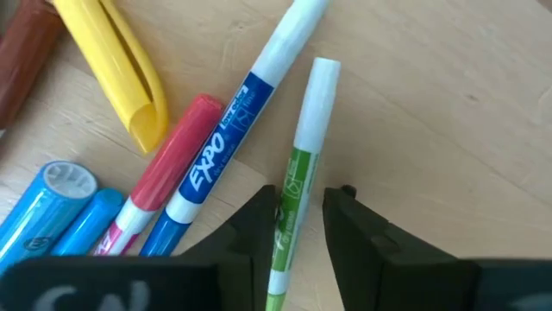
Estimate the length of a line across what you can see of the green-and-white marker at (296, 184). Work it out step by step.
Real size ≈ 1.0 cm
Opposite edges: (285, 181), (311, 188)
Size in pixels = √((311 - 285)² + (188 - 181)²) = 27 px
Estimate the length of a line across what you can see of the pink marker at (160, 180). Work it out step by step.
Real size ≈ 1.2 cm
Opposite edges: (146, 171), (174, 189)
Size in pixels = √((174 - 146)² + (189 - 171)²) = 33 px
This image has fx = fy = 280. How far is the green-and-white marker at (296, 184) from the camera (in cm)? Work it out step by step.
Distance from the camera = focal length · real size / size in pixels = 280 · 1.0 / 27 = 10.4 cm
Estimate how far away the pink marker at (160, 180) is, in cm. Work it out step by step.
Distance from the camera = focal length · real size / size in pixels = 280 · 1.2 / 33 = 10.2 cm
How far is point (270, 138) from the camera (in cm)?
10.4
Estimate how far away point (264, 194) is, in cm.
9.3
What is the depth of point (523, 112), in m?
0.099
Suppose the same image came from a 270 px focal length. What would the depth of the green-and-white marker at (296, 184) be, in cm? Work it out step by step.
Distance from the camera = focal length · real size / size in pixels = 270 · 1.0 / 27 = 10.0 cm
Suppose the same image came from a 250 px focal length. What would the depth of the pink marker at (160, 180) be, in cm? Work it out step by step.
Distance from the camera = focal length · real size / size in pixels = 250 · 1.2 / 33 = 9.1 cm
